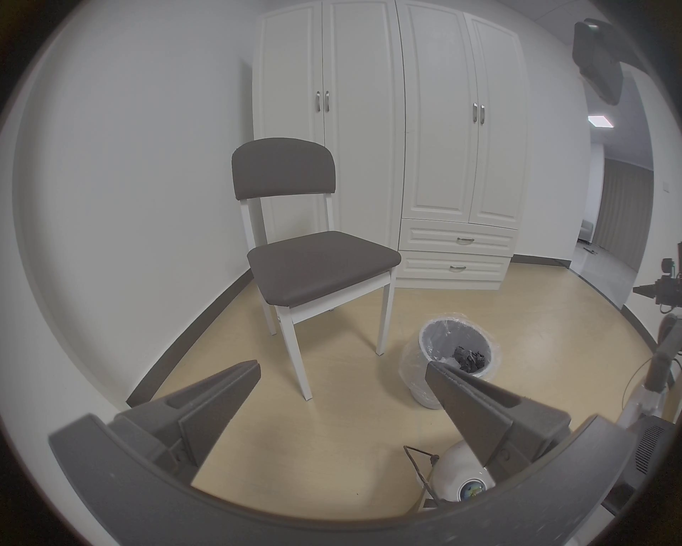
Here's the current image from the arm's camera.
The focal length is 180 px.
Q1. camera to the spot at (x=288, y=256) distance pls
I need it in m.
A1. 0.513 m

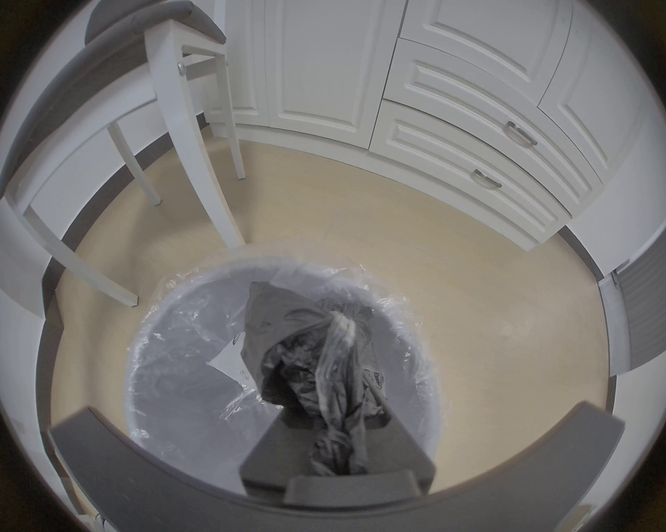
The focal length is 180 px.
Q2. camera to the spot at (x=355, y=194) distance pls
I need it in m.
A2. 0.547 m

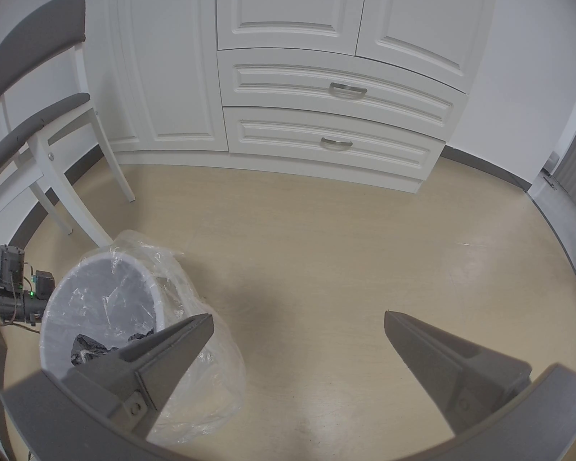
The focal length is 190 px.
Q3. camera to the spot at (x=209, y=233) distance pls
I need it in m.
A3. 0.537 m

